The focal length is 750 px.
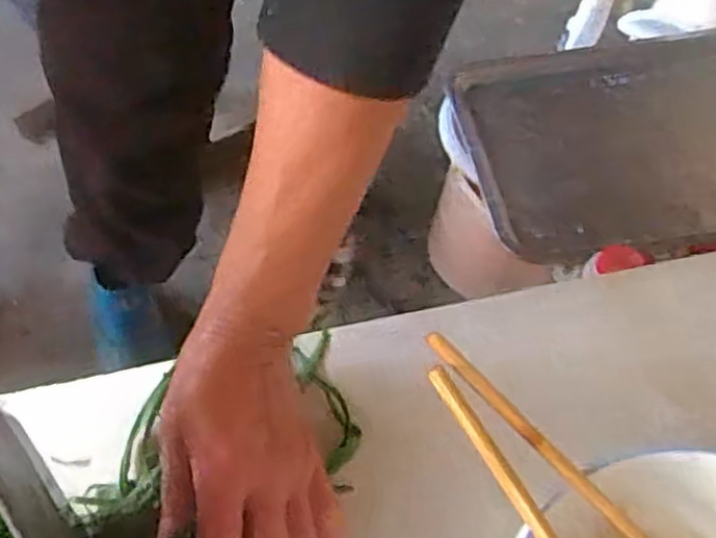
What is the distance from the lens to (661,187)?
0.821m

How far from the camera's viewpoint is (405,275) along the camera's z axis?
3.228 ft

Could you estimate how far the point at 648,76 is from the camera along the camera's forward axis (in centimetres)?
89.0

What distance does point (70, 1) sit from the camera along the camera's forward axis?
1.596ft

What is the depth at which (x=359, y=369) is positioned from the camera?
1.414 ft

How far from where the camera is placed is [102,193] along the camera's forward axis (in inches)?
25.30

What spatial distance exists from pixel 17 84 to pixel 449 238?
0.625 m

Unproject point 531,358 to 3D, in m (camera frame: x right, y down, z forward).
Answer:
(0.097, 0.054, 0.465)

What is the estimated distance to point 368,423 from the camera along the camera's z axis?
1.363 ft

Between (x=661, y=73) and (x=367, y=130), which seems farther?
(x=661, y=73)

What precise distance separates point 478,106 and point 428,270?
0.675 ft

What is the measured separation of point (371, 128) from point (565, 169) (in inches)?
21.53

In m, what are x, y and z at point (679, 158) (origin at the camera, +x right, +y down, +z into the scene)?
(0.308, -0.106, 0.833)

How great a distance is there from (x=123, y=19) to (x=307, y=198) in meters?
0.259

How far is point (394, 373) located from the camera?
0.433 metres

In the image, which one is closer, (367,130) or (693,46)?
(367,130)

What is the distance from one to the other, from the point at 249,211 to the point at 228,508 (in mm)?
139

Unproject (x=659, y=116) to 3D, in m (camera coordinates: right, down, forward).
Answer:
(0.298, -0.153, 0.860)

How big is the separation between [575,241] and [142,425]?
507mm

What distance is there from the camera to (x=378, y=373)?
16.95 inches
